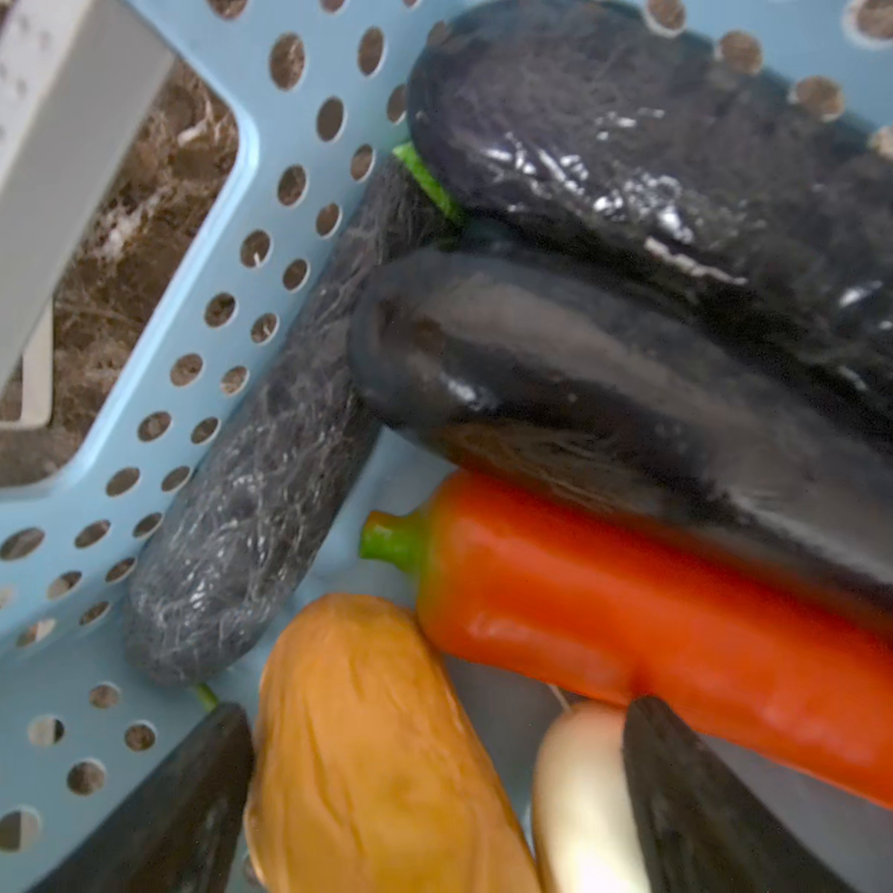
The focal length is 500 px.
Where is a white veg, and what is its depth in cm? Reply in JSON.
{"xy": [572, 779], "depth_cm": 8.8}
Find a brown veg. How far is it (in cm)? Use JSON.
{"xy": [367, 757], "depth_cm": 8.3}
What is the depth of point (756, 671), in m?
0.093
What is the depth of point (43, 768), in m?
0.111
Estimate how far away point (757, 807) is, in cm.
6.6
